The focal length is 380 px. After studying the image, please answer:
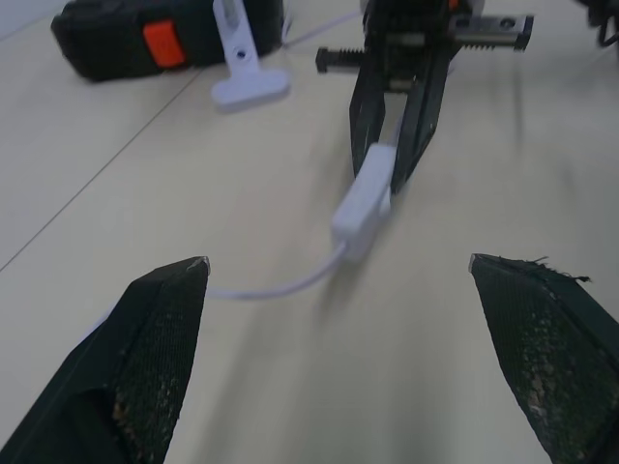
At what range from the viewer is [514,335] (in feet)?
0.269

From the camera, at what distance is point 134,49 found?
394mm

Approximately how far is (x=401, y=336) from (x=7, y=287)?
26.4 cm

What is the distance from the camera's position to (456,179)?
250 mm

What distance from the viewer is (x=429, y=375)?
0.179 meters

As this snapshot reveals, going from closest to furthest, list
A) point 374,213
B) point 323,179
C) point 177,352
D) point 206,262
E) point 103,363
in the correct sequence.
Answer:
point 103,363 → point 177,352 → point 206,262 → point 374,213 → point 323,179

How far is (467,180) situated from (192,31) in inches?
11.97

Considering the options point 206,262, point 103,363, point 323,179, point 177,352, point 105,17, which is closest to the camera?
point 103,363

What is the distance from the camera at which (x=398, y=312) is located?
0.659 ft

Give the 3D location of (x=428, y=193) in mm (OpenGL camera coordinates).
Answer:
(76, 26, -244)

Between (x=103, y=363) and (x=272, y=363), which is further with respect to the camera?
(x=272, y=363)

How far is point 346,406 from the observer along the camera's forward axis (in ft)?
0.578

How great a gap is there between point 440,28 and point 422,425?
194 mm

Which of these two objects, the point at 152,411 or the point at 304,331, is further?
the point at 304,331

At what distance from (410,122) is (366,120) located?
2.6 cm

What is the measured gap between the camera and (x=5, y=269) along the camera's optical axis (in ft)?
0.888

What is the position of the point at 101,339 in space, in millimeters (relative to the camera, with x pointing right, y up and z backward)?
(-35, -18, -63)

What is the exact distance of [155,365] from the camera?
6.8 cm

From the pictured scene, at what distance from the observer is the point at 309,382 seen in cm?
18.6

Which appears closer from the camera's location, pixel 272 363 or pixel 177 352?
pixel 177 352

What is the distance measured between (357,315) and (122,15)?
14.69 inches

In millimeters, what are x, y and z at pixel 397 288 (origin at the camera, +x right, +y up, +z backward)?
(48, -30, -209)
